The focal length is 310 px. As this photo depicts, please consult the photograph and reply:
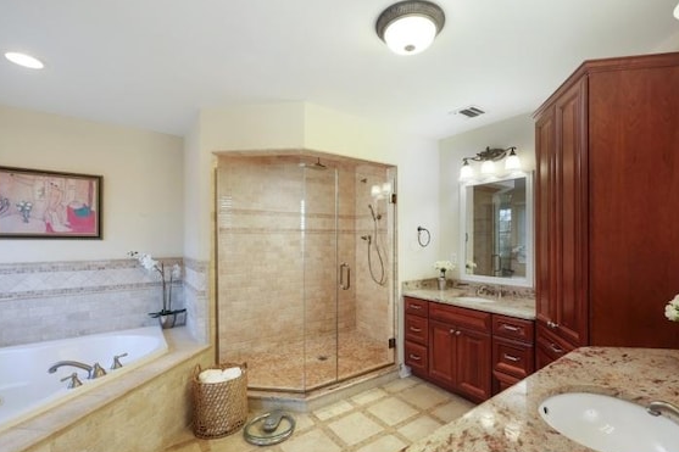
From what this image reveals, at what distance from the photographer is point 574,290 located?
1.55 meters

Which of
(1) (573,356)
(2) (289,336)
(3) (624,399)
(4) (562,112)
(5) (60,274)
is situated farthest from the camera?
(2) (289,336)

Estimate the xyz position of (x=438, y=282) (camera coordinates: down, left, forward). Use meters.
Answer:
(0.62, -1.10, 3.30)

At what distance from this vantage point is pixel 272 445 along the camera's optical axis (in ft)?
6.83

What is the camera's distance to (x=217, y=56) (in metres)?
1.98

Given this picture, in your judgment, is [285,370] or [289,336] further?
[289,336]

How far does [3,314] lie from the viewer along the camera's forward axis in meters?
2.70

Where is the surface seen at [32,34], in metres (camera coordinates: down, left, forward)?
(-1.03, 1.65, 1.81)

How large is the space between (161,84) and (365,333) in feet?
10.4

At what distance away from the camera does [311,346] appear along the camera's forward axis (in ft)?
11.8

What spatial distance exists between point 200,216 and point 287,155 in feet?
3.05

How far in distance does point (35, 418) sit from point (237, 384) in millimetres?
1049

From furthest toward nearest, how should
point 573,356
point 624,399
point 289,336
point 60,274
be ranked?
point 289,336, point 60,274, point 573,356, point 624,399

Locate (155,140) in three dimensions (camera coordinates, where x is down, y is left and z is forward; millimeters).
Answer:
(-874, 1890, 3351)

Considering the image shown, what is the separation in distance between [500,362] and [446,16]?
2318mm

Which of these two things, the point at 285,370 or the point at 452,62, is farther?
the point at 285,370

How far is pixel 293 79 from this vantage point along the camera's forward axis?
2232 millimetres

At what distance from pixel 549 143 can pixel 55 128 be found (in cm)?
399

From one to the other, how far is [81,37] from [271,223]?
2203 millimetres

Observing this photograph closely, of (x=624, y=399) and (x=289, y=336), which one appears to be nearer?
(x=624, y=399)

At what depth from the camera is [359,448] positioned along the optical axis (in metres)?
2.02

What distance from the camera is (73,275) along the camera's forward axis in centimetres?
295

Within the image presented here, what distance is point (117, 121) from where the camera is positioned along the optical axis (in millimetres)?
3095
